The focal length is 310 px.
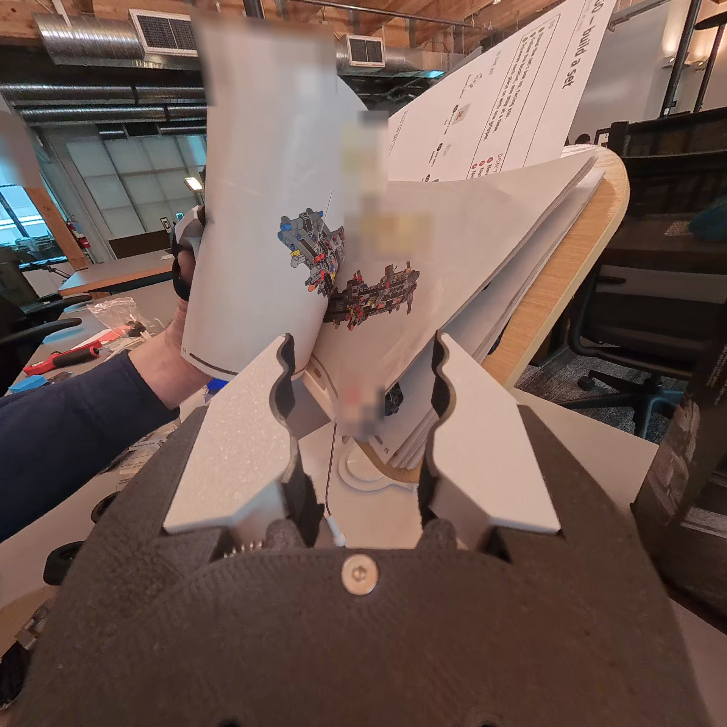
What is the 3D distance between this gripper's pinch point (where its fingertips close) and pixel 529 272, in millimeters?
99

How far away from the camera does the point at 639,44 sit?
4.320m

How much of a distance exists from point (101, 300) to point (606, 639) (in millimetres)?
1998

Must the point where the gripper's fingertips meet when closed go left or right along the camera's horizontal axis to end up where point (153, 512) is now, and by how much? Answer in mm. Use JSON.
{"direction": "left", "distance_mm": 43}

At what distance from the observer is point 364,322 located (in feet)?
0.766

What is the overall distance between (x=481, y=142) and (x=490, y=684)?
0.313 metres

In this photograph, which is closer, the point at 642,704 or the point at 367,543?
the point at 642,704

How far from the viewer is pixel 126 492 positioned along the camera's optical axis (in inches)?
2.57

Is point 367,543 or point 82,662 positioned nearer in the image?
point 82,662

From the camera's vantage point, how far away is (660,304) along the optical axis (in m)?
0.868

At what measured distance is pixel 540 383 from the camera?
156.3 cm

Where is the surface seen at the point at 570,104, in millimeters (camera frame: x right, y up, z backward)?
(134, 168, -198)

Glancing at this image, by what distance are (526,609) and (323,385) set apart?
0.692ft

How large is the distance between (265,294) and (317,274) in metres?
0.038

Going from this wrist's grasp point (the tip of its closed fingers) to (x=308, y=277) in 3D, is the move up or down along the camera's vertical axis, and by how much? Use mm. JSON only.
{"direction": "up", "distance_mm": 43}

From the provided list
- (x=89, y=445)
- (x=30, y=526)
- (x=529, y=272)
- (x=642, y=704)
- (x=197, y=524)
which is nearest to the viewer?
(x=642, y=704)

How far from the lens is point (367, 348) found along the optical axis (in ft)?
0.726

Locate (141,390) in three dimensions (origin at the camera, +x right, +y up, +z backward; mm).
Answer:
(-226, -27, -310)

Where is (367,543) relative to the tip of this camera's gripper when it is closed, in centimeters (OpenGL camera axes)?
(0.4, -20.0, -16.2)

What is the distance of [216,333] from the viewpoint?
0.655 feet

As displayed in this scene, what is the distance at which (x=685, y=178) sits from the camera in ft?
2.187

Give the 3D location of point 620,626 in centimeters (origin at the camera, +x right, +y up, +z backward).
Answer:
(4.0, -4.1, -4.7)

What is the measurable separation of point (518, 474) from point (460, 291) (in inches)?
5.08

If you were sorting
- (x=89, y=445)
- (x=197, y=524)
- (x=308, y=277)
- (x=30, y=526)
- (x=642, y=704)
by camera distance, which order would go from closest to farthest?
(x=642, y=704)
(x=197, y=524)
(x=308, y=277)
(x=89, y=445)
(x=30, y=526)

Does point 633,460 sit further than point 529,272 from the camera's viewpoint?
Yes

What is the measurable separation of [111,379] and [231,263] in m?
0.220

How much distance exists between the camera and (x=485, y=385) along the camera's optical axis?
0.321 feet
